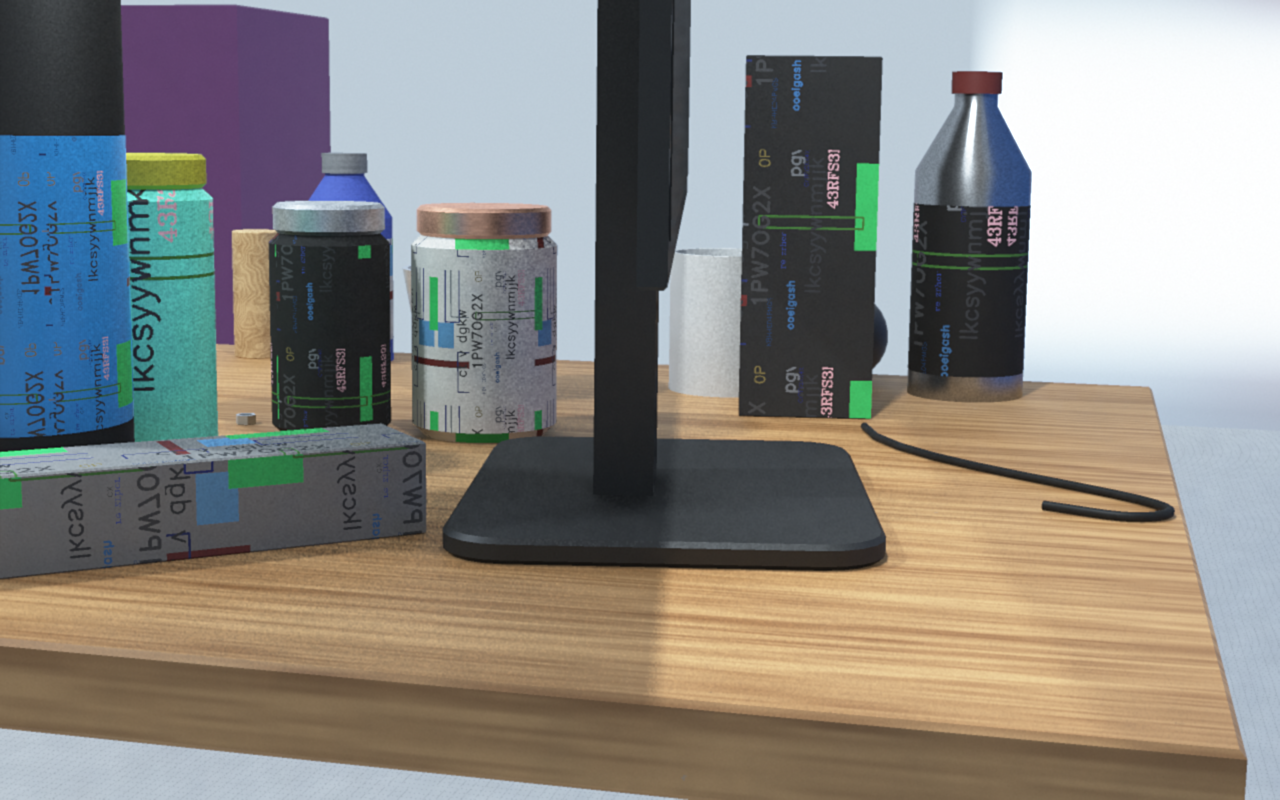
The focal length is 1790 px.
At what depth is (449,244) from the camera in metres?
0.894

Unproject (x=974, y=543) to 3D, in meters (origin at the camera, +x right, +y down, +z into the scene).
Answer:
(0.132, 0.057, 0.707)

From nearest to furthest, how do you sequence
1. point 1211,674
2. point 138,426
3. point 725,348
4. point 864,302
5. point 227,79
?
point 1211,674 → point 138,426 → point 864,302 → point 725,348 → point 227,79

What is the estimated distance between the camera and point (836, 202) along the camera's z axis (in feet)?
3.216

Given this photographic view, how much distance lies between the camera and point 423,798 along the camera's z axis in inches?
90.43

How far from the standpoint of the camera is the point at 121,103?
71.4 centimetres

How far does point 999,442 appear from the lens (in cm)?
93.2

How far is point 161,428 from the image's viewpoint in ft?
2.643

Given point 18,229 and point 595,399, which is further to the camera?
point 595,399

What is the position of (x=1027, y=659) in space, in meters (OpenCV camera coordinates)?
(0.120, 0.081, 0.554)

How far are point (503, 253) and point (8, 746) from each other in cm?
185.2

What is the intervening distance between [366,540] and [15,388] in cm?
14.6

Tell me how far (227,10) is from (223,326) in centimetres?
67.8

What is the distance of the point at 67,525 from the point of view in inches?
25.25

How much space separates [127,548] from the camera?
2.143 feet

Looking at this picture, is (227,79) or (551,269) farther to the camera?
(227,79)

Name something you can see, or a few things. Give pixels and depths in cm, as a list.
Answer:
- cylinder (251, 293): 120.7 cm
- bottle (970, 253): 105.0 cm

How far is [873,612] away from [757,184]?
0.422 metres
